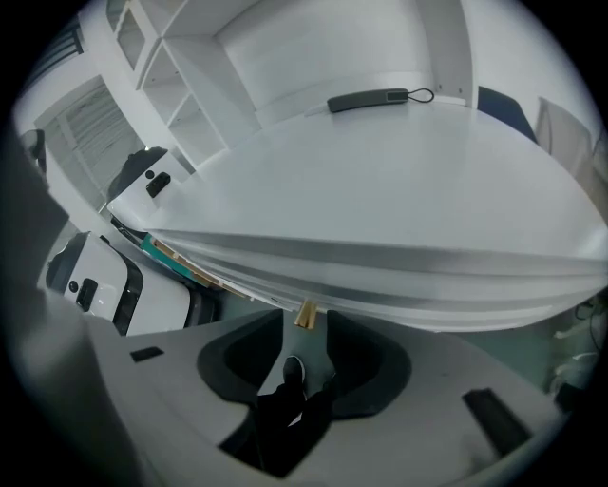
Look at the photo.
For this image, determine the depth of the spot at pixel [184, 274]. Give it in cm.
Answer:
Roughly 69.1 cm
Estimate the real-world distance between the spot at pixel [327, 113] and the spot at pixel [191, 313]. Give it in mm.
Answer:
Roughly 1135 mm
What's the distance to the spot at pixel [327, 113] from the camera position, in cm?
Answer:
Roughly 26.3 cm
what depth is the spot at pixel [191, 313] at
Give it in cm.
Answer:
Roughly 68.2 cm
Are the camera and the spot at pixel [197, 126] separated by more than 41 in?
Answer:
No
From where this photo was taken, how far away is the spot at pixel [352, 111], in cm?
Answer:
Roughly 20.2 cm
